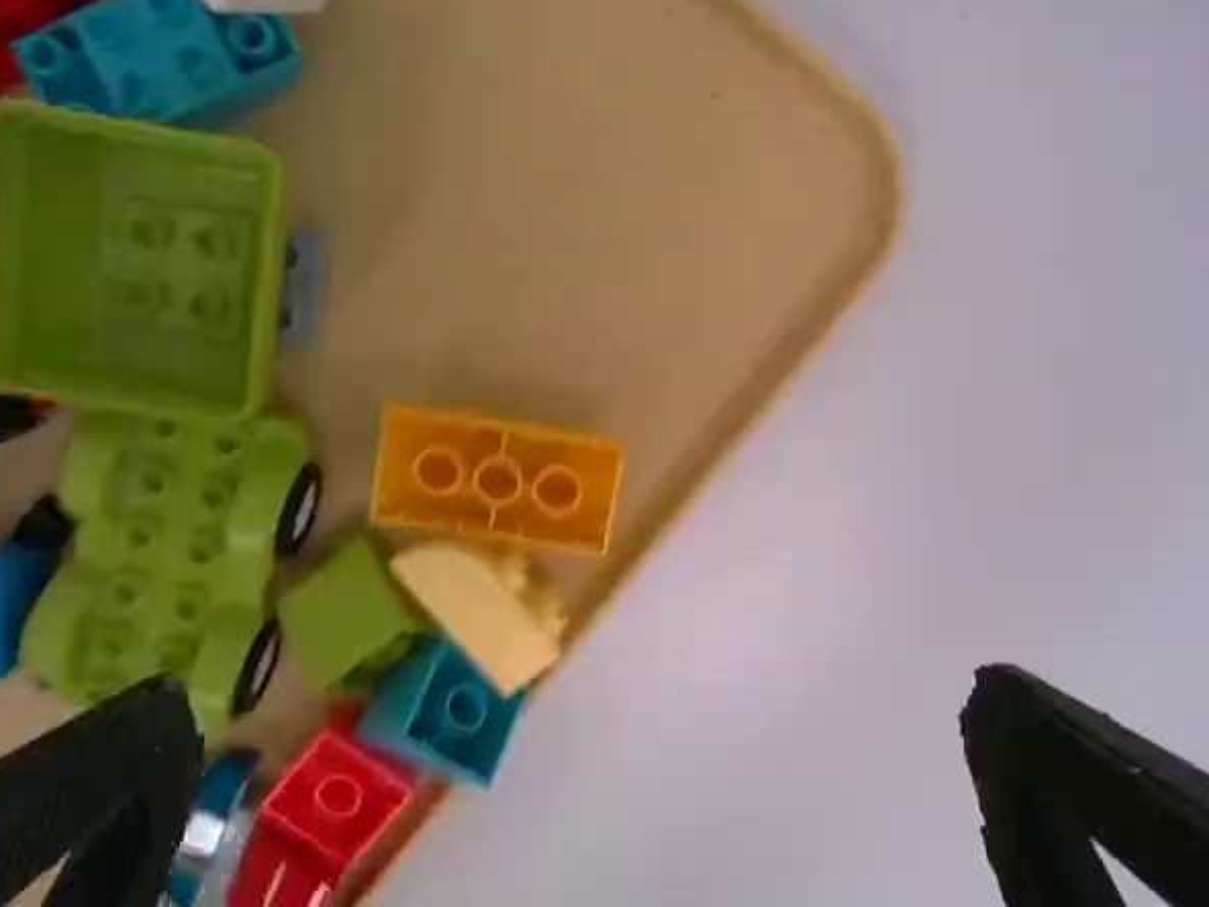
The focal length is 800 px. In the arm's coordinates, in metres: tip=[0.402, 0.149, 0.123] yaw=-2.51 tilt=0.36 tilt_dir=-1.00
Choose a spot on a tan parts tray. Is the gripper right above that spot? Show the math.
Tan parts tray: at (728, 48)
Going straight down, the gripper lands at: (573, 507)
Offset right in the picture ~ 0.044 m
Offset up in the picture ~ 0.128 m
Picture right, in the arm's axes = (cos(yaw), sin(yaw)) = (cos(-2.51), sin(-2.51)) = (-0.807, -0.590)
Picture up, in the arm's axes = (-sin(yaw), cos(yaw)) = (0.590, -0.807)
Move = offset right * picture right + offset up * picture up = 0.044 * (-0.807, -0.590) + 0.128 * (0.590, -0.807) = (0.040, -0.129) m
Goal = tip + move = (0.402, 0.149) + (0.040, -0.129) = (0.442, 0.020) m
Distance to move = sqrt(0.040**2 + (-0.129)**2) = 0.135 m
Lined up (within 0.02 m)? 0.135 >= 0.02, so no
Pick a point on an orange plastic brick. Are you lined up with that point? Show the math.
Orange plastic brick: at (499, 481)
Going straight down, the gripper lands at: (573, 507)
Offset right in the picture ~ -0.020 m
Offset up in the picture ~ 0.008 m
Picture right, in the arm's axes = (cos(yaw), sin(yaw)) = (cos(-2.51), sin(-2.51)) = (-0.807, -0.590)
Picture up, in the arm's axes = (-sin(yaw), cos(yaw)) = (0.590, -0.807)
Move = offset right * picture right + offset up * picture up = -0.020 * (-0.807, -0.590) + 0.008 * (0.590, -0.807) = (0.021, 0.005) m
Goal = tip + move = (0.402, 0.149) + (0.021, 0.005) = (0.423, 0.154) m
Distance to move = sqrt(0.021**2 + 0.005**2) = 0.022 m
Lined up (within 0.02 m)? 0.022 >= 0.02, so no
